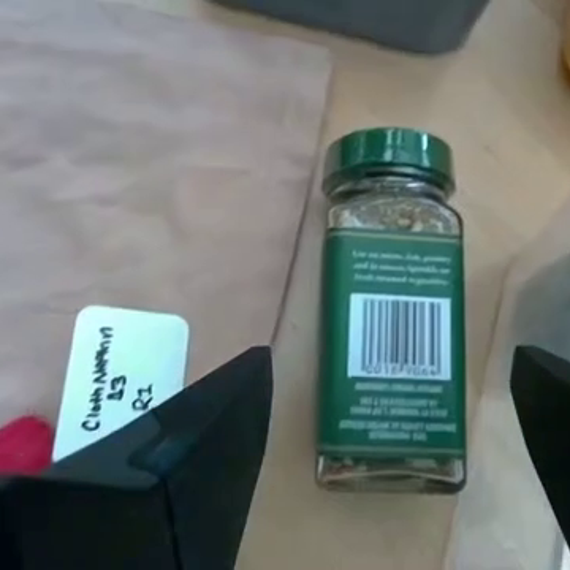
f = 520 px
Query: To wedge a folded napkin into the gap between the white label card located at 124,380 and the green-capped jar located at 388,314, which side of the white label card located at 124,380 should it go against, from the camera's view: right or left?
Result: right
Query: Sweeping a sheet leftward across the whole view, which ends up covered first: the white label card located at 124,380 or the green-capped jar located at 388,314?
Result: the green-capped jar
